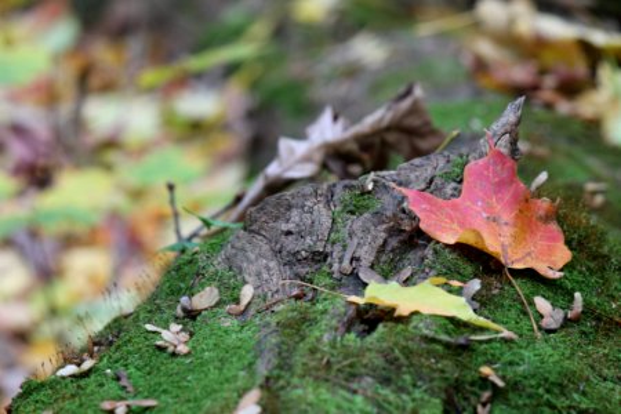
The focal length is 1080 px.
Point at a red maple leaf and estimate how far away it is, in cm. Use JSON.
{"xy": [496, 217], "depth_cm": 51.1}
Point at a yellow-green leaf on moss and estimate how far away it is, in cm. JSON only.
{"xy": [422, 302], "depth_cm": 46.6}
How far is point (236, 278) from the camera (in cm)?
52.1
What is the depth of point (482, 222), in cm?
50.9
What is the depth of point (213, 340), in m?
0.486
